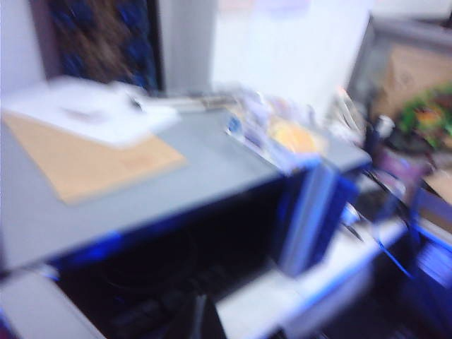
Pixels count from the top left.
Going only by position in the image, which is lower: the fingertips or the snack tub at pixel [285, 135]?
the fingertips
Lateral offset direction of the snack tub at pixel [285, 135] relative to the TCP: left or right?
right
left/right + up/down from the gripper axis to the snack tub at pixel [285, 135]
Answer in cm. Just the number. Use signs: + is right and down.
[7.3, 7.6]
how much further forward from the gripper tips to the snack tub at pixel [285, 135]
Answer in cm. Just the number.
30.7
